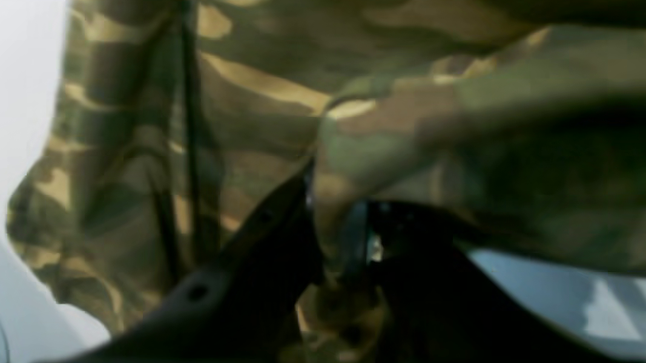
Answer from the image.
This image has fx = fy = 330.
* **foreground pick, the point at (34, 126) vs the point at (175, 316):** The point at (175, 316).
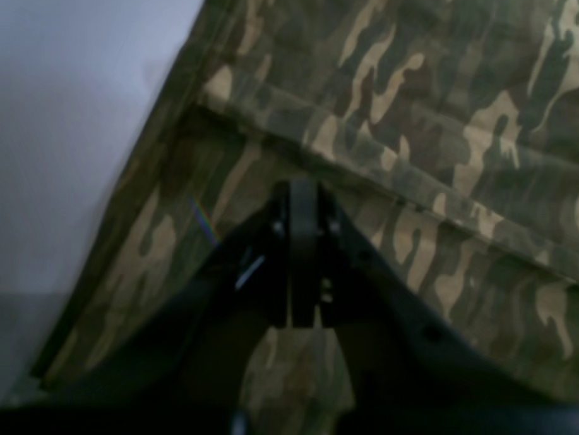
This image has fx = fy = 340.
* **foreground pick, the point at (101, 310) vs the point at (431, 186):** The point at (101, 310).
